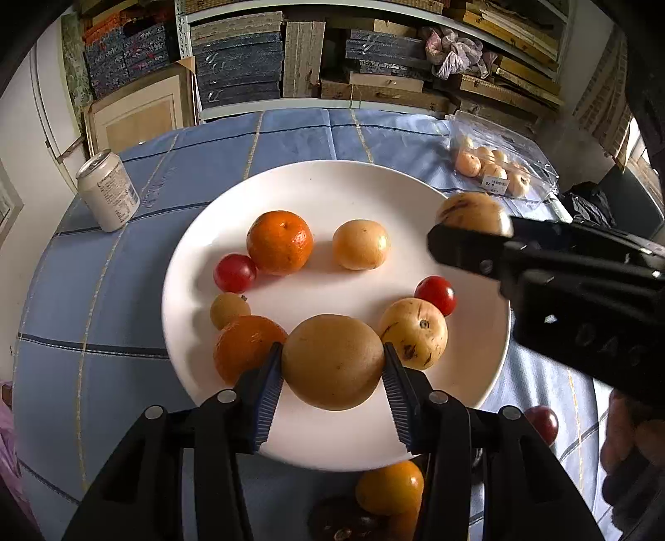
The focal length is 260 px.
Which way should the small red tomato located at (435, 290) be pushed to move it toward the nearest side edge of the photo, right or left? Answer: right
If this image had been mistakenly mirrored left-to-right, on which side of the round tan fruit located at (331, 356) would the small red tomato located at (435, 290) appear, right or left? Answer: left
